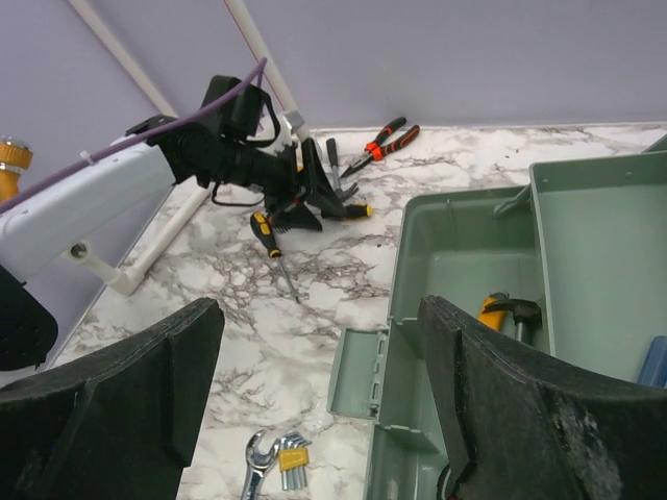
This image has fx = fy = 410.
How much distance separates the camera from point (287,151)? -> 568 millimetres
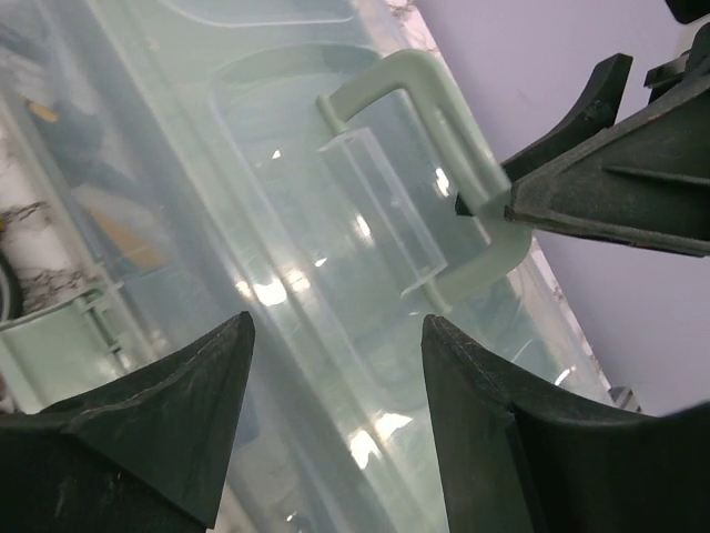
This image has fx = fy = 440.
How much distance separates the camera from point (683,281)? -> 594 millimetres
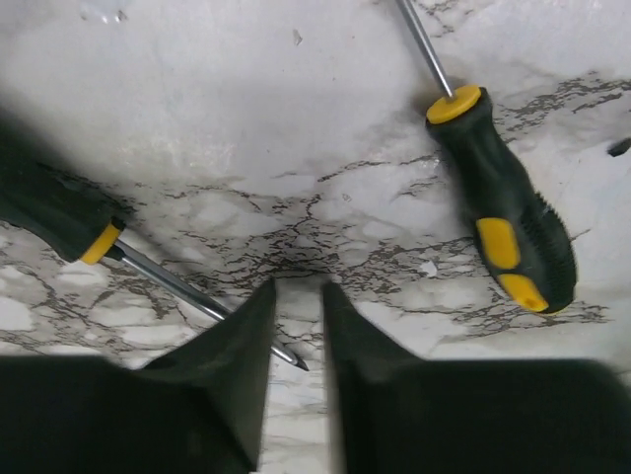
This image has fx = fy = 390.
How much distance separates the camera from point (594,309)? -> 165 millimetres
